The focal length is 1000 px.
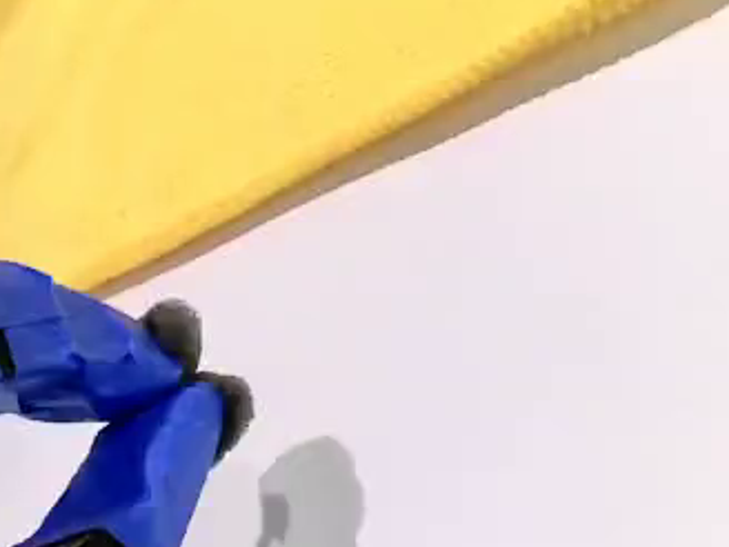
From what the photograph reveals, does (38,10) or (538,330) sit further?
(38,10)

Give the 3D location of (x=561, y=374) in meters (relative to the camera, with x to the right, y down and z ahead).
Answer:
(0.025, 0.013, 0.131)

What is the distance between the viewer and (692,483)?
118 mm

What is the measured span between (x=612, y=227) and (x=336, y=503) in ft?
0.19

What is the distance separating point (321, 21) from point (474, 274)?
0.213 ft

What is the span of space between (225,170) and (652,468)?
0.10 m

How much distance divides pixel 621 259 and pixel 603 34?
3.5 centimetres

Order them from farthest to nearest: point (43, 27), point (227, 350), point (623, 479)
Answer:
1. point (43, 27)
2. point (227, 350)
3. point (623, 479)

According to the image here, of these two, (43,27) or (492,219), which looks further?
(43,27)

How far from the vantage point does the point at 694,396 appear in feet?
0.40

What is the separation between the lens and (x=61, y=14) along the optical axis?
25.9 centimetres

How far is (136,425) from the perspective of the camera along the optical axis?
4.95 inches

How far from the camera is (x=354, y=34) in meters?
0.18

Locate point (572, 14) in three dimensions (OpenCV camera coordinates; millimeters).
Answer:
(29, -37, 145)

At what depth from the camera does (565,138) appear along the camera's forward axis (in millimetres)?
140

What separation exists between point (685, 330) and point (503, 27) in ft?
0.18

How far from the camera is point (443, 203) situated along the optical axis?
152 mm

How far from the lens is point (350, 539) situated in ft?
0.49

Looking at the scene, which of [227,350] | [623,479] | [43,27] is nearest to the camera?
[623,479]

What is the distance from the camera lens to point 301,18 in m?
0.19

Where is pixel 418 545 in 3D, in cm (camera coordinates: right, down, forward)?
(0.7, 3.8, 13.9)

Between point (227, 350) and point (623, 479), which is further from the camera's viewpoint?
point (227, 350)

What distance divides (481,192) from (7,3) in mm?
189
